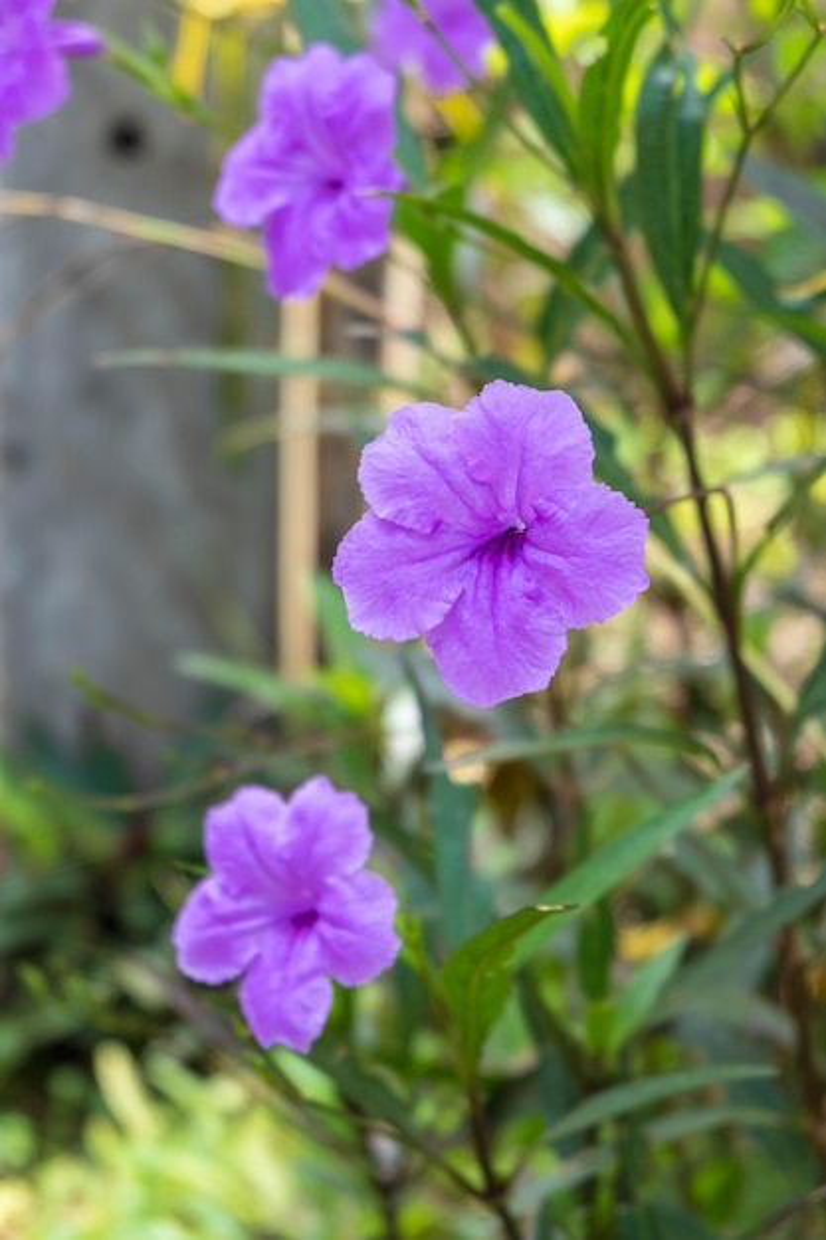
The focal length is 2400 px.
Looking at the picture, what's the actual width of the purple crocus-like flower @ column 488, row 539?
A: 0.046 m
B: 0.098 m
=> A
Find the true width of the purple petal @ column 498, row 634.
A: 0.037 m
B: 0.018 m
=> B
The brown stem @ column 488, row 1171 from the green leaf @ column 260, row 365, distance?
A: 0.078 m
B: 0.167 m
=> B
Not the pixel distance, the real one: how far is the purple crocus-like flower @ column 488, row 539 from the purple petal @ column 498, row 634?
A: 0.032 m
B: 0.015 m
=> B
